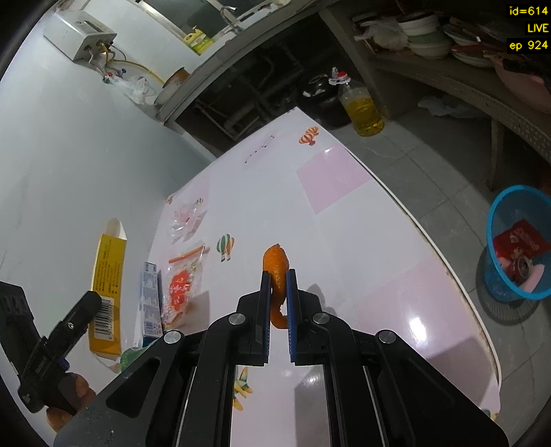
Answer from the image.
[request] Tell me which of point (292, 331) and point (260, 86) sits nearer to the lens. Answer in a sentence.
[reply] In the depth comparison of point (292, 331) and point (260, 86), the closer one is point (292, 331).
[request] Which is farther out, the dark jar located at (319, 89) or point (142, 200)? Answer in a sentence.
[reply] Given the dark jar located at (319, 89) and point (142, 200), the farther one from the lens is the dark jar located at (319, 89).
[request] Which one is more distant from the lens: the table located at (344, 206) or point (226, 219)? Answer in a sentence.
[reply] Of the table located at (344, 206) and point (226, 219), the one sitting further away is point (226, 219).
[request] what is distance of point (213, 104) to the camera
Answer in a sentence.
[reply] The range from the camera to point (213, 104) is 132.4 centimetres.
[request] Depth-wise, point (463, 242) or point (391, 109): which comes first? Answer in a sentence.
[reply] Of point (463, 242) and point (391, 109), the shallower in depth is point (463, 242).
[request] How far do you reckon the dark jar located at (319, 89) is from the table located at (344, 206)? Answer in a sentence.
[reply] The distance of the dark jar located at (319, 89) from the table located at (344, 206) is about 103.2 centimetres.
